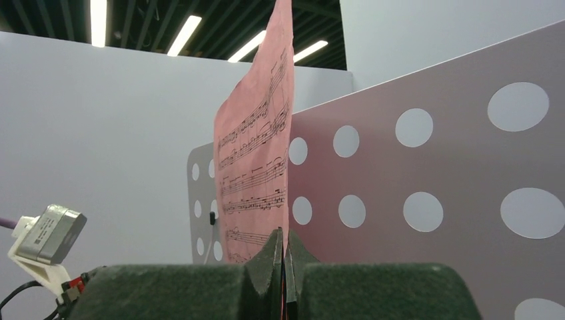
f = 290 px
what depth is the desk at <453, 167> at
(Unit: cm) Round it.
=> I'd estimate 13 centimetres.
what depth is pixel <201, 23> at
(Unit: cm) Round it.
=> I'd estimate 294 centimetres.
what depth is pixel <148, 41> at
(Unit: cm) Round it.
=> I'd estimate 319 centimetres.
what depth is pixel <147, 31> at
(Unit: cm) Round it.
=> I'd estimate 304 centimetres.
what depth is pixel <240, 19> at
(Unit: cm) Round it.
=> I'd estimate 287 centimetres.
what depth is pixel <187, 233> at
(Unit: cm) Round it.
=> I'd estimate 61 centimetres.
